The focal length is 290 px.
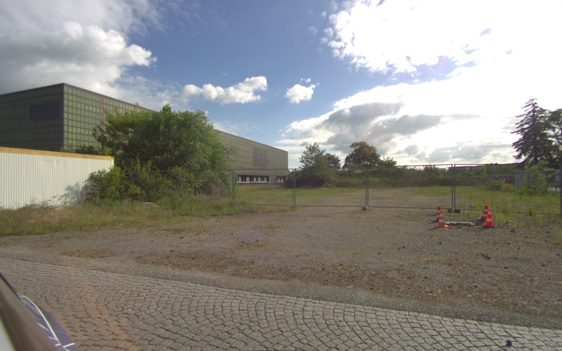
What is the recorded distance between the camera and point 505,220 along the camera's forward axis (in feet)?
30.2

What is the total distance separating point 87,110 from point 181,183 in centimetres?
1727

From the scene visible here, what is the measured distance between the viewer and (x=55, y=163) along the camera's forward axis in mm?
12841

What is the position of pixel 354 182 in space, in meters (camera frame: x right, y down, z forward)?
(14.40, 1.49, 54.42)

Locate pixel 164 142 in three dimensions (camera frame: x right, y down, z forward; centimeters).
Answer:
(-782, -217, 2034)

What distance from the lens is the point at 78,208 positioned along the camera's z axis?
40.0 feet

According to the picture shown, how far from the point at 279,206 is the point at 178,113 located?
12140mm

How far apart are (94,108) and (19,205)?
851 inches

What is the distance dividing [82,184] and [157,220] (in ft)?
18.8

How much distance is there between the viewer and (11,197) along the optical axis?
11316 millimetres

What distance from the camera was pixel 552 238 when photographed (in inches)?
267

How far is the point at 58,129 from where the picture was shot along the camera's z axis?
2722cm

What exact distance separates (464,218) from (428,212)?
177 cm

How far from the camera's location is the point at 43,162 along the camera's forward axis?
40.7ft

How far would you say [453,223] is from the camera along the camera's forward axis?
875 cm

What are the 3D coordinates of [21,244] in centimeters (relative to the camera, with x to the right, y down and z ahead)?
(-616, 163, 706)

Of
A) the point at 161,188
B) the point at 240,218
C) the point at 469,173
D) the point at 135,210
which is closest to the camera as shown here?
the point at 240,218

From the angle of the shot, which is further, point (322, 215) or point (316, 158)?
point (316, 158)

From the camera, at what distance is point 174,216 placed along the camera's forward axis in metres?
12.0

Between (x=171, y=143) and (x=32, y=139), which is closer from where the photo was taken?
(x=171, y=143)

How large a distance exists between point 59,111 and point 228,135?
1200 inches

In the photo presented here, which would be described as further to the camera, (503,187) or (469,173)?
(469,173)

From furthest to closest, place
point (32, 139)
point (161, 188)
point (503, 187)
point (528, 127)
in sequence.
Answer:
point (528, 127), point (503, 187), point (32, 139), point (161, 188)
